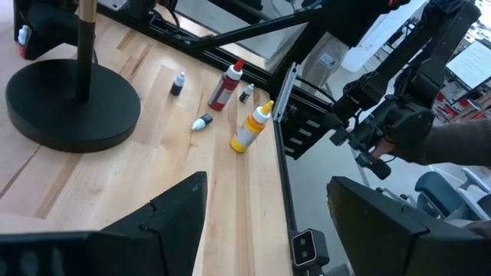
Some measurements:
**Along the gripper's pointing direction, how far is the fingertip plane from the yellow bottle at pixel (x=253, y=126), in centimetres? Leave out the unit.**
31

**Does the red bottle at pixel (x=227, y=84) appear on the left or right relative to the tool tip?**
left

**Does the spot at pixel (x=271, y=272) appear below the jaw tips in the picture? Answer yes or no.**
yes

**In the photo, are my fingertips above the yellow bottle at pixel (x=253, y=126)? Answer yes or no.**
no

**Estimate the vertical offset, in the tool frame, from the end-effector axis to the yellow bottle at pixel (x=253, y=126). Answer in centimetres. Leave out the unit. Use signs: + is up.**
-7

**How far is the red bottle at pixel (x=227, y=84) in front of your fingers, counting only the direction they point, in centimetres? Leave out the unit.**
38

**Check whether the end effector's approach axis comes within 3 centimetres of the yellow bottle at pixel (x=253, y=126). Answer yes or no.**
no

